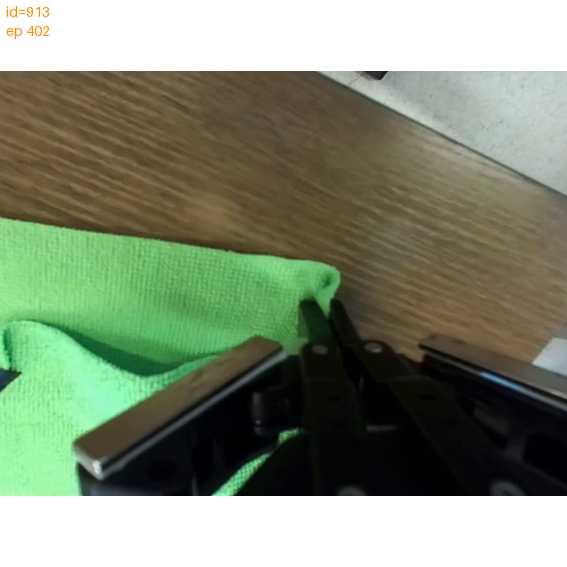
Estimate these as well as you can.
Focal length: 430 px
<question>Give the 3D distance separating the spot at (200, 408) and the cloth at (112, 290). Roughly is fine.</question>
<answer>Roughly 0.08 meters.</answer>
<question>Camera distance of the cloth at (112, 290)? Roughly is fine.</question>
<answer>Estimated at 0.16 meters.</answer>
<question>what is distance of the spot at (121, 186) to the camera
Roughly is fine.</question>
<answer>Estimated at 0.15 meters.</answer>
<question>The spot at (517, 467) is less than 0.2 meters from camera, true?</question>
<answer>yes</answer>
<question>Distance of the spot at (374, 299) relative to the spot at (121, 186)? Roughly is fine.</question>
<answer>Best guess: 0.10 meters.</answer>
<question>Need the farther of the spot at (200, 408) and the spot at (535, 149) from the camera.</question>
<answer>The spot at (535, 149) is further away.</answer>
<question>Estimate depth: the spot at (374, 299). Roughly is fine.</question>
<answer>Roughly 0.17 meters from the viewpoint.</answer>
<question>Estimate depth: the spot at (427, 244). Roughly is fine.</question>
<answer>Roughly 0.16 meters from the viewpoint.</answer>
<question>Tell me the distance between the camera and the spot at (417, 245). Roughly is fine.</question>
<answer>It's about 0.16 meters away.</answer>
